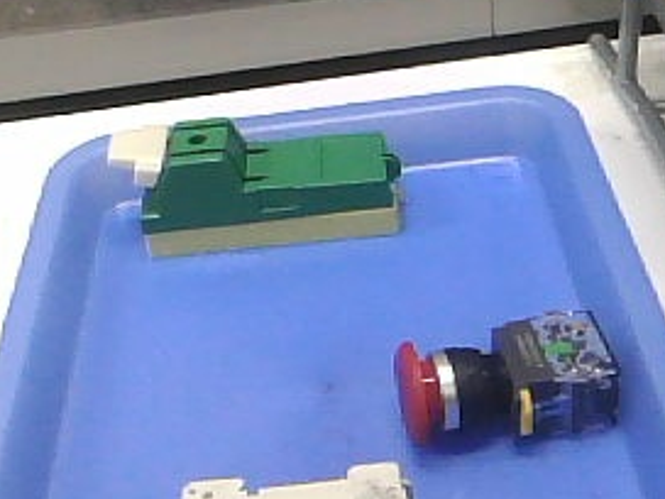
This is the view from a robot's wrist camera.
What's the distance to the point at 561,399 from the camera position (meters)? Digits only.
0.443

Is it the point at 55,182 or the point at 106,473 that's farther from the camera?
point at 55,182

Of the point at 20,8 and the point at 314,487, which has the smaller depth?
point at 314,487

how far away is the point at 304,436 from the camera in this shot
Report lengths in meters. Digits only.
0.471

